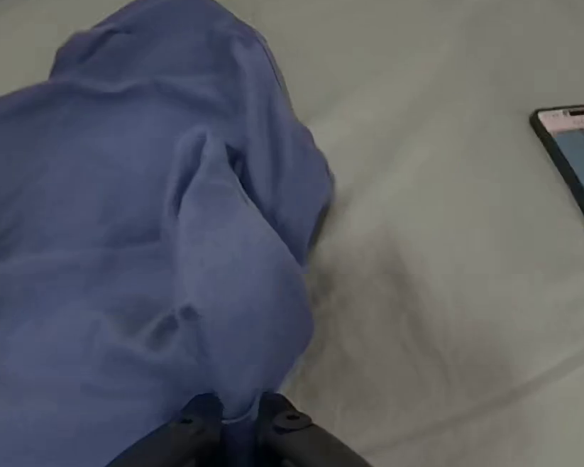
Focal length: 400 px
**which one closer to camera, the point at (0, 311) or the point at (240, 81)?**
point at (0, 311)

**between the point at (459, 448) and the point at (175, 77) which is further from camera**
point at (175, 77)

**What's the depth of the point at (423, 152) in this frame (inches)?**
9.2

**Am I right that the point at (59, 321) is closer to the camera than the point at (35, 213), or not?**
Yes

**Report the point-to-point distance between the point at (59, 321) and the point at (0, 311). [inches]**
2.0

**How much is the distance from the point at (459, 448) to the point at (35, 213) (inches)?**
10.8

